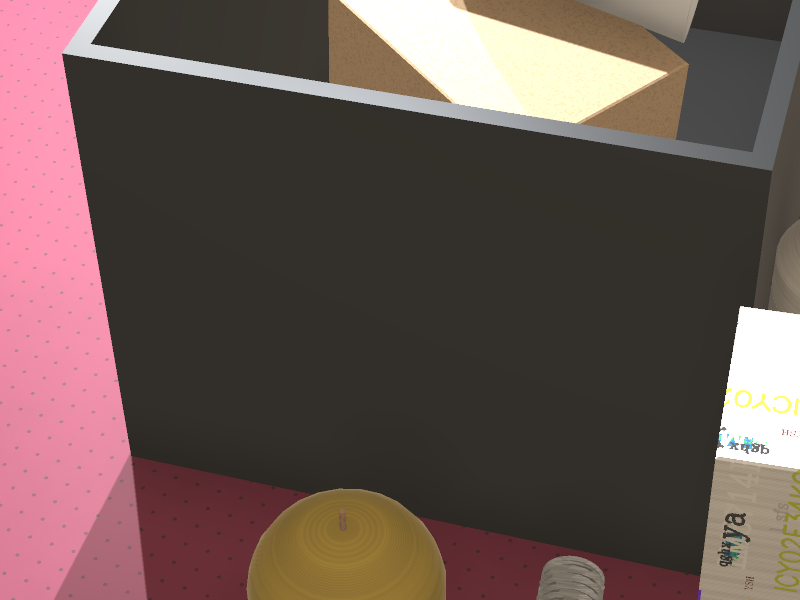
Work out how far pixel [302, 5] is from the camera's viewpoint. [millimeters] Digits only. 987
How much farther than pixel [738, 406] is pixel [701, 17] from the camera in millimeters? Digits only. 453
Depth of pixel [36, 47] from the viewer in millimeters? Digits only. 1109
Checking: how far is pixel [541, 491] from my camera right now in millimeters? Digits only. 825
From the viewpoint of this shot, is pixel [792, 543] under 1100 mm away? yes
